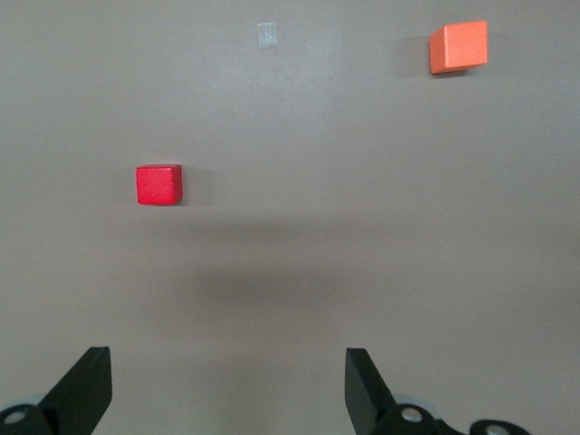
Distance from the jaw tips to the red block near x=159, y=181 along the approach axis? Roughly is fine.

351 millimeters

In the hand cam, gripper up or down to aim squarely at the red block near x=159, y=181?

up

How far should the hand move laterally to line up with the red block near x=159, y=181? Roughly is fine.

left by 112 millimeters

